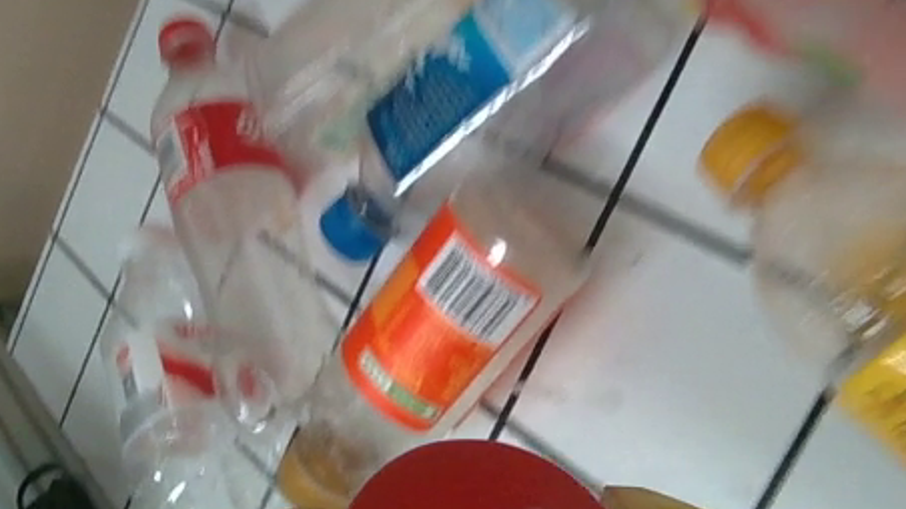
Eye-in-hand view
Does the orange-label bottle near x=441, y=315 measure less than 1.3 in from side to side? no
How far does the camera sit from the orange-label bottle near x=441, y=315, in inches? ~10.8 in
